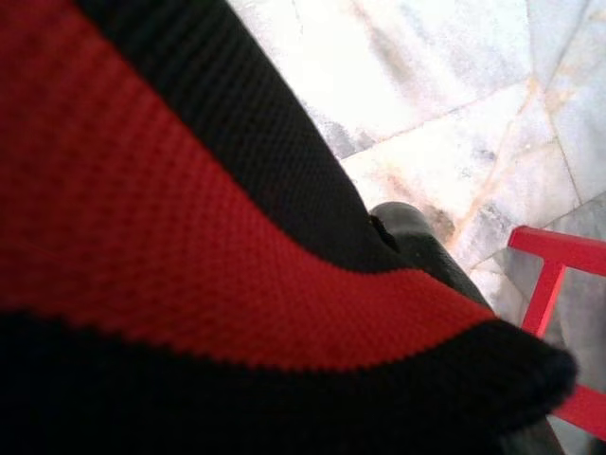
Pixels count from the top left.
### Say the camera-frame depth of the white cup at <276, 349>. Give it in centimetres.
not visible

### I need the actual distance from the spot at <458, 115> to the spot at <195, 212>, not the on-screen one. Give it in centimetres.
81.2

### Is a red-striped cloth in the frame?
yes

